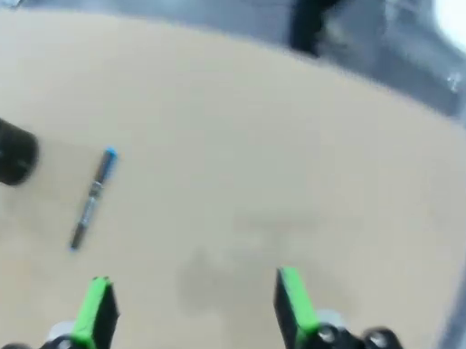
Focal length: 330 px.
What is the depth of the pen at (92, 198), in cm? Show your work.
Actual span: about 13.4 cm
Opposite edges: (71, 250), (113, 149)
Span in pixels = sqrt((113 - 71)^2 + (250 - 149)^2) = 109 px
Depth = focal length * actual span / span in pixels = 330 * 13.4 / 109 = 40.6 cm
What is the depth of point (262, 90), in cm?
37.8
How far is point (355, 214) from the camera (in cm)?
34.5
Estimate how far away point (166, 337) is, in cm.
36.0
